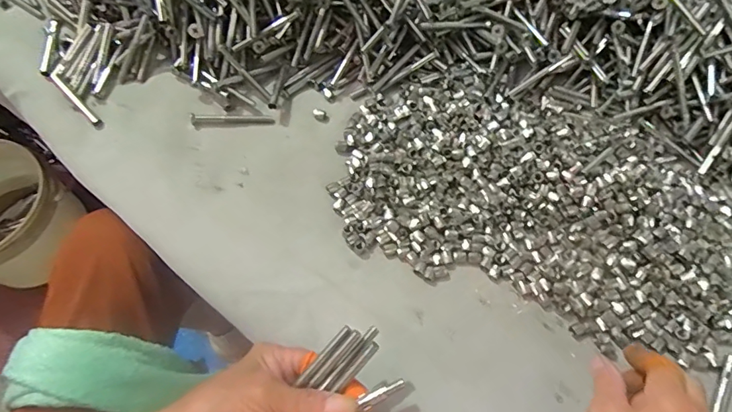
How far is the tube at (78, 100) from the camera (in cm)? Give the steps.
Edge pixels: (50, 73), (101, 127)
Actual span ≈ 7.7 cm
Apparent span = √((101 - 50)² + (127 - 73)²) = 74 px
Focal length ≈ 470 px
Distance from the camera = focal length × actual span / apparent span = 470 × 7.7 / 74 = 48.9 cm
